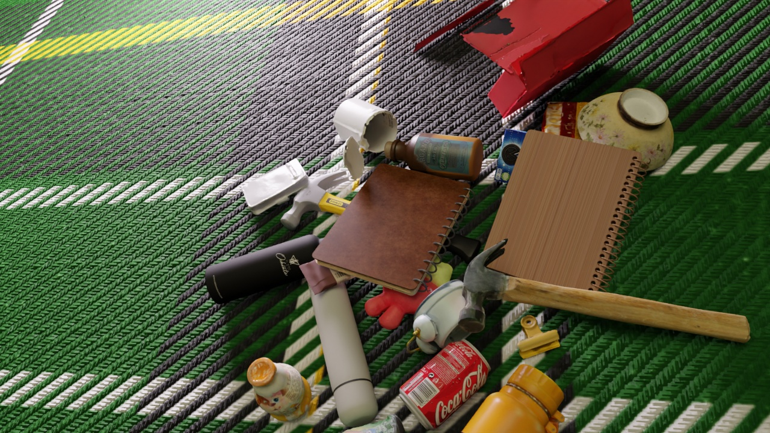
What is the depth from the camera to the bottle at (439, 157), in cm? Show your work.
Opposite edges: (384, 149), (482, 160)
Actual size across the line of sight ≈ 16.1 cm
Size in pixels = √((482 - 384)² + (160 - 149)²) = 99 px
Focal length ≈ 550 px
Depth = focal length · actual size / size in pixels = 550 · 16.1 / 99 = 89.4 cm
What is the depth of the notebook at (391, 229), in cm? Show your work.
Opposite edges: (421, 171), (363, 279)
Actual size across the line of sight ≈ 17.9 cm
Size in pixels = √((421 - 363)² + (279 - 171)²) = 123 px
Depth = focal length · actual size / size in pixels = 550 · 17.9 / 123 = 80.0 cm
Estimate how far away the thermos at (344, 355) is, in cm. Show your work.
Opposite edges: (327, 289), (361, 425)
Actual size across the line of sight ≈ 19.0 cm
Size in pixels = √((361 - 327)² + (425 - 289)²) = 140 px
Depth = focal length · actual size / size in pixels = 550 · 19.0 / 140 = 74.6 cm
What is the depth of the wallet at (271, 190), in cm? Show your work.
Opposite edges: (246, 202), (305, 172)
Actual size across the line of sight ≈ 11.6 cm
Size in pixels = √((305 - 246)² + (202 - 172)²) = 66 px
Depth = focal length · actual size / size in pixels = 550 · 11.6 / 66 = 96.7 cm
